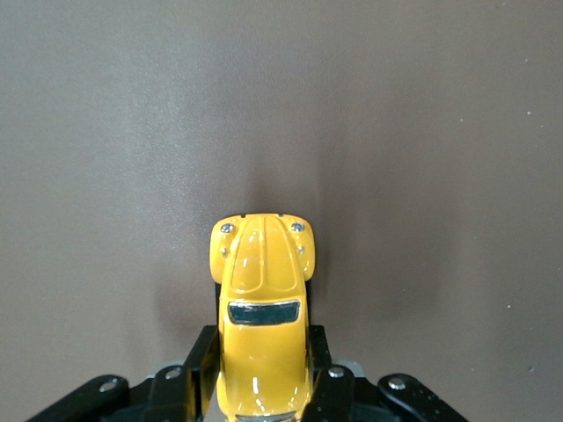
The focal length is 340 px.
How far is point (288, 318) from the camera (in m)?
0.139
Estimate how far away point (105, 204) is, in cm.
15.9
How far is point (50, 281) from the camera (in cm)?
16.1
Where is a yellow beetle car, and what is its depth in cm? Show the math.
Location: (260, 252)
Edges: (218, 317), (308, 317)
Size in pixels = 308 − 218 = 90 px
Physical size ≈ 3.7 cm
Depth = focal length × physical size / size in pixels = 340 × 3.7 / 90 = 14.0 cm
